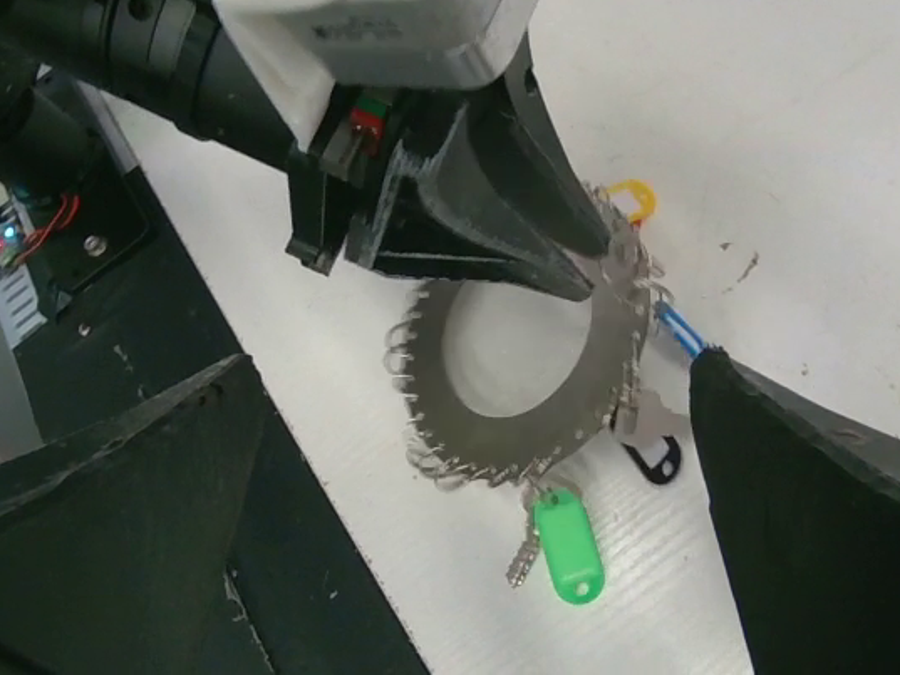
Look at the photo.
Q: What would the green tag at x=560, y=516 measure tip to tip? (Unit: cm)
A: 4.8
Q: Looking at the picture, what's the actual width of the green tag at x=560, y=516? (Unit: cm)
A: 2.3
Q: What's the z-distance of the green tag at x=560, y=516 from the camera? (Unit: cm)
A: 31.9
